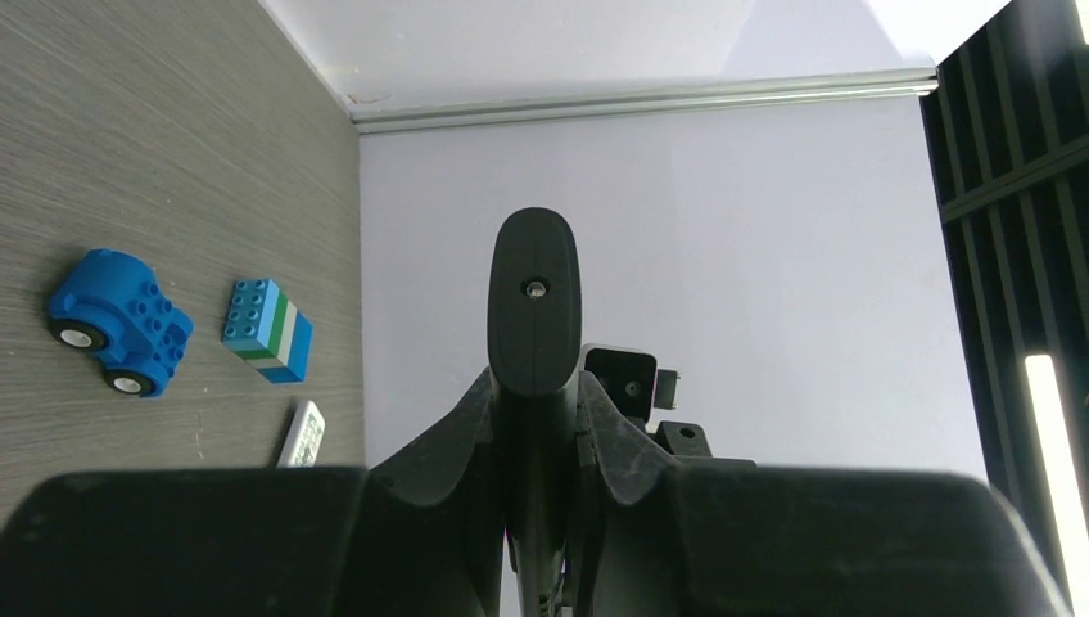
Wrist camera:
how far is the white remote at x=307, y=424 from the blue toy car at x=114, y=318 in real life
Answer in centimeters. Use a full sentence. Between the blue toy car at x=114, y=318 and the white remote at x=307, y=424, the distance is 28.6 cm.
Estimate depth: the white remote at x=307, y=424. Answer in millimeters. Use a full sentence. The white remote at x=307, y=424 is at a depth of 587 mm.
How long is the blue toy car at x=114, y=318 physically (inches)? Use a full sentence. The length of the blue toy car at x=114, y=318 is about 3.5 in.
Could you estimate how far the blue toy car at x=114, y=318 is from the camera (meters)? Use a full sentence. In this image, the depth of the blue toy car at x=114, y=318 is roughly 0.327 m.
